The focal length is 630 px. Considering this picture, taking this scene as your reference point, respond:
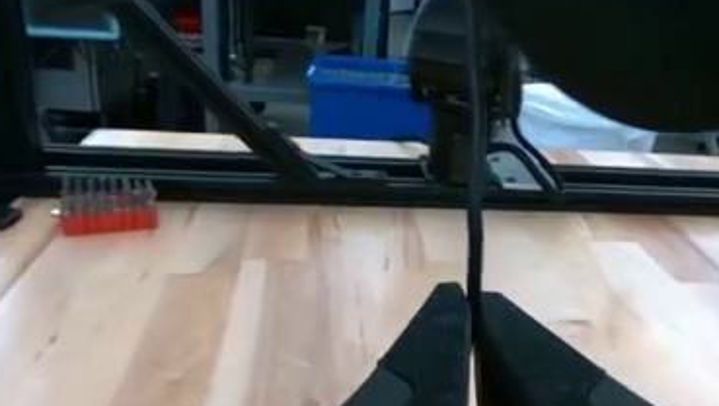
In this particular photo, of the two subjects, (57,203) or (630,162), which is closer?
(57,203)

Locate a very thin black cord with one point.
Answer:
(472, 223)

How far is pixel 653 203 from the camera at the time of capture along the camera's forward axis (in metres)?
0.549

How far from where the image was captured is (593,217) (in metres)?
0.531

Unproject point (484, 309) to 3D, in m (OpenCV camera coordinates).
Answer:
(0.019, 0.016, 0.094)

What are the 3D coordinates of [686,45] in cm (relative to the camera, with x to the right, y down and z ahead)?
(3.7, -1.8, 6.8)

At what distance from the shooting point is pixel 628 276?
1.440 ft

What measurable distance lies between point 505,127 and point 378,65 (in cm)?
164.2

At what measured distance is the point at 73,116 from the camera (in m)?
2.409

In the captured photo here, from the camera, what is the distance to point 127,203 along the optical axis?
475 mm

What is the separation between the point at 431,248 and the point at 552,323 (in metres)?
0.115

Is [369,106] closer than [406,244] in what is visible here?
No

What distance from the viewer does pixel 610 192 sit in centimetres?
54.7

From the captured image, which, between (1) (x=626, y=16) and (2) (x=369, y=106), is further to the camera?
(2) (x=369, y=106)

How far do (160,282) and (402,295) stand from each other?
153 millimetres

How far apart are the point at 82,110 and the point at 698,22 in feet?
8.463

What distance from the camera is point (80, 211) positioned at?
0.462 m

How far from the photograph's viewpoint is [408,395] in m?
0.067
